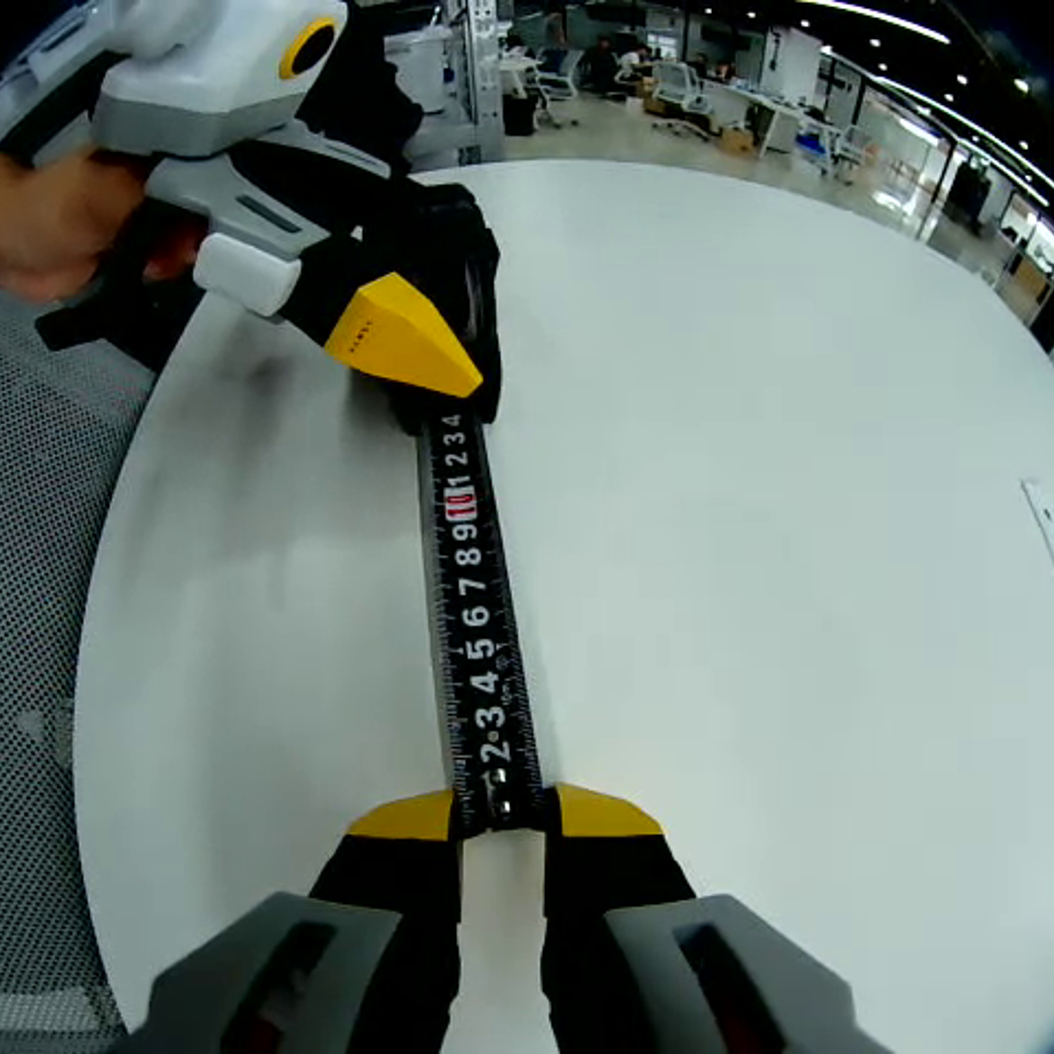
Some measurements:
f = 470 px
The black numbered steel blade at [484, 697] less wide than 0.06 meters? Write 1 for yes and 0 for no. 1
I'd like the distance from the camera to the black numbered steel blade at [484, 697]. 116 millimeters
